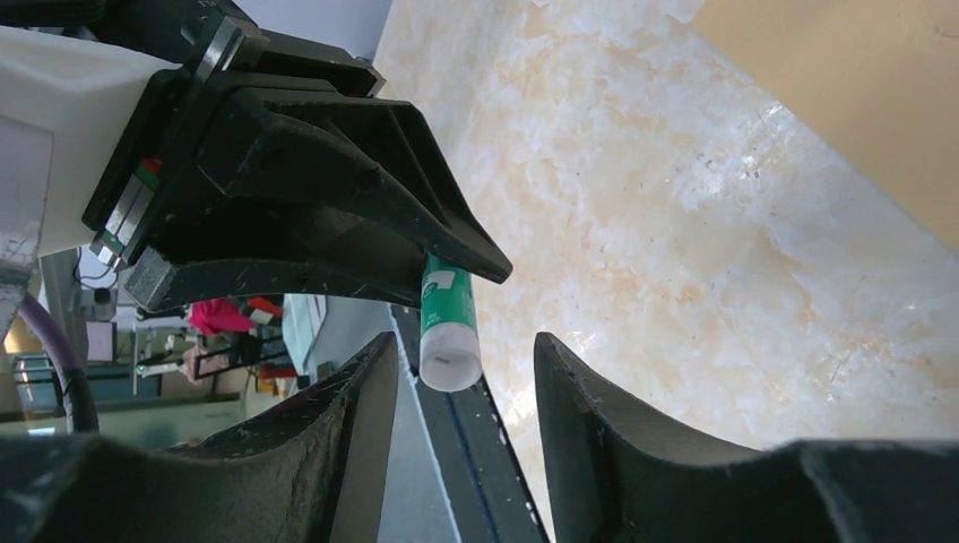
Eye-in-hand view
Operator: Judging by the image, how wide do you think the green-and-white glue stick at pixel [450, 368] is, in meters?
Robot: 0.018 meters
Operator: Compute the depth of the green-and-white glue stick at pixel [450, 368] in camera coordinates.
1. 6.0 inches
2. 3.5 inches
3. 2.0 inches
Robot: 1
